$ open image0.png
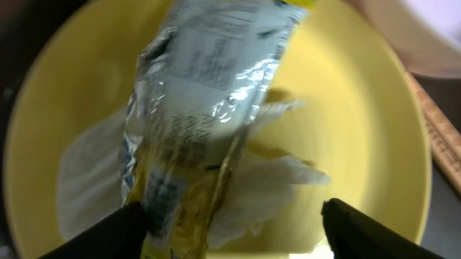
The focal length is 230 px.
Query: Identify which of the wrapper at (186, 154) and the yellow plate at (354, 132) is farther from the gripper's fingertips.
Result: the yellow plate
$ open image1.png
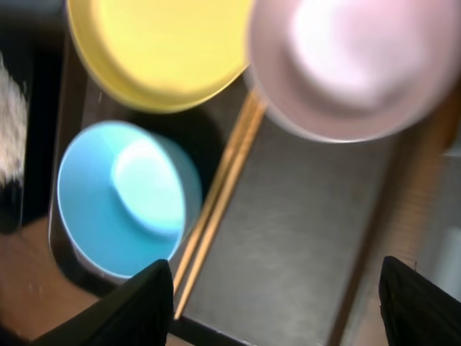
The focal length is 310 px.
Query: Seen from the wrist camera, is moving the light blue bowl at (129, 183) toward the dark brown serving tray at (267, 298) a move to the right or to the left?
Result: right
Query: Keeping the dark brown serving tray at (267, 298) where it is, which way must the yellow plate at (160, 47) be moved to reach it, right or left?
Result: right
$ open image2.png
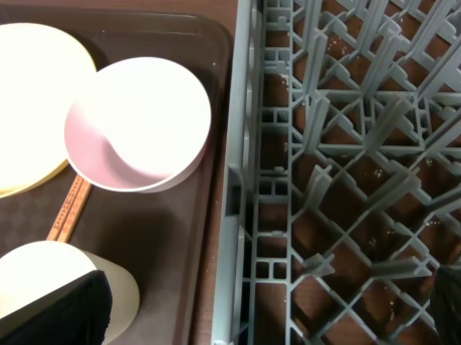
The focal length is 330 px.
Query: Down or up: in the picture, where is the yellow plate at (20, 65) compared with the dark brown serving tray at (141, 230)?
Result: up
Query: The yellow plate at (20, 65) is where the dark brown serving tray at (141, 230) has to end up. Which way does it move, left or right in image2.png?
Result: left
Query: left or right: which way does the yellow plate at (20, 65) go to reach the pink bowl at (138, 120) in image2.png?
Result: right
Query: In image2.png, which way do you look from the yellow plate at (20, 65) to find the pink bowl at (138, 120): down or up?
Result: down
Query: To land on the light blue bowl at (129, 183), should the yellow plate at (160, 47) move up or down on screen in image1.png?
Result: down
